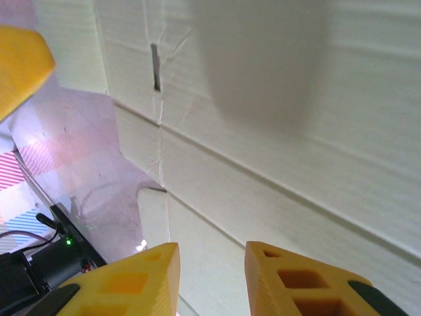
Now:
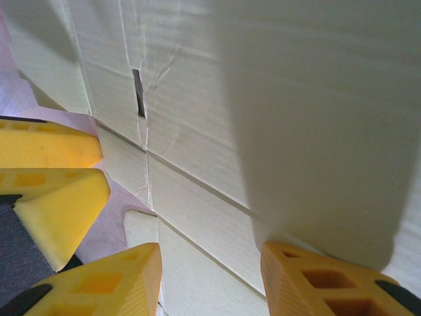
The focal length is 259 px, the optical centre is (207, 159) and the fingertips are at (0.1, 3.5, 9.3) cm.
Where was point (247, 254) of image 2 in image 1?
[253, 221]
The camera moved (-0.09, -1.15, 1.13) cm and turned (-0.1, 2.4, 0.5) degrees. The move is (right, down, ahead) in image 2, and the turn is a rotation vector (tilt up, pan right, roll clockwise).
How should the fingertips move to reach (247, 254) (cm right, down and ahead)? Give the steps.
Match in image 1: (253, 221)
Lens distortion: small
Without the rotation = (253, 221) rotated by (0.1, -2.4, -0.5) degrees = (242, 220)
Parallax in y = 220 - 254 = -34 px
Pixels from centre = 220 - 159 = 61 px
Depth = (focal length * move down - pixels from centre * move ahead) / parallax = (259 * (-1.15) - 61 * 1.13) / (-34) = (-297.85 - 68.93) / (-34) = -366.78 / (-34) = 10.8 cm
Right of the camera = (x - centre x) * depth / focal length = (247 - 207) * 10.8 / 259 = 1.7 cm
Down from the camera = (y - centre y) * depth / focal length = (254 - 159) * 10.8 / 259 = 4.0 cm
Offset = (right, down, depth) - fingertips = (1.7, 4.0, 10.8) - (0.1, 3.5, 9.3) = (1.6, 0.5, 1.5) cm
Between the fingers? maybe
